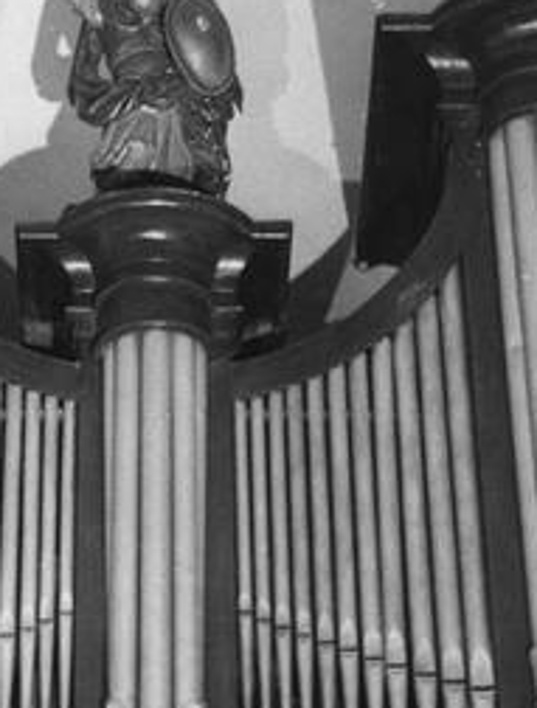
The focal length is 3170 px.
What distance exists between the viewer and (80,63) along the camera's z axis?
9.53m

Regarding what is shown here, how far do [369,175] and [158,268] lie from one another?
116cm

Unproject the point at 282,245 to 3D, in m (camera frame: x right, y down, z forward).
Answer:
(0.04, -0.31, 9.06)

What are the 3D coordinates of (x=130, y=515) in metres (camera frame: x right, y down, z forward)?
(-0.36, 0.42, 8.33)

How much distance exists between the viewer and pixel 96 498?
844cm

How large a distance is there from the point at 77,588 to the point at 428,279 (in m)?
1.39

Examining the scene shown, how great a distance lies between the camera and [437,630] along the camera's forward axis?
819 cm

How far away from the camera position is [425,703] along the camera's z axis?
8117 mm

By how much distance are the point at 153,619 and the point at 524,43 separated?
2161 mm

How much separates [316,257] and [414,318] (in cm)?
117

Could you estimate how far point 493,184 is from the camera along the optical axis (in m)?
9.06

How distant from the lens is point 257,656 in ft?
27.0

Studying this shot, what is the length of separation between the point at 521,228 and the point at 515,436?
2.27ft

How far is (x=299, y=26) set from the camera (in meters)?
10.4

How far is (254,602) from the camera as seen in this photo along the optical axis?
27.2ft

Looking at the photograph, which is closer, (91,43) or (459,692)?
(459,692)

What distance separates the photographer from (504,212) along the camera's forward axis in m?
8.96

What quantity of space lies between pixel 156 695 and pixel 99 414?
93 centimetres

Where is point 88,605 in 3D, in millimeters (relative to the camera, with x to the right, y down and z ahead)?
(-468, 654, 8264)
